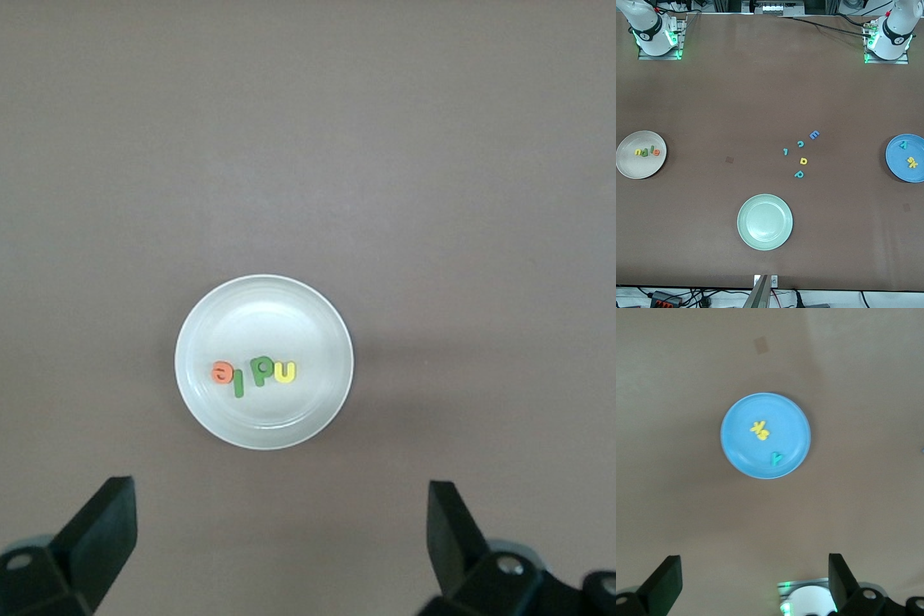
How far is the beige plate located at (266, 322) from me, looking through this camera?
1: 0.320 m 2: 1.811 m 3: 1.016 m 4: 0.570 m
4

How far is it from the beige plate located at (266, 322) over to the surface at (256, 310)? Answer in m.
0.018 m

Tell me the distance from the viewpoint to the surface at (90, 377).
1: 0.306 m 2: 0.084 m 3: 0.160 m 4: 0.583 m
4

